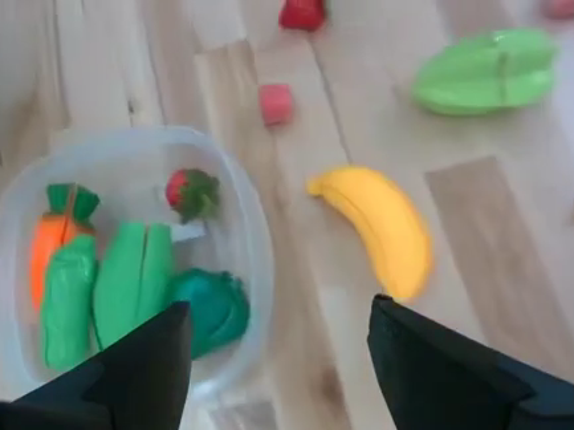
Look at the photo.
How far is the fingertip position from the tupperware at pixel (21, 239)? Give it in cm. Digits only.
23.0
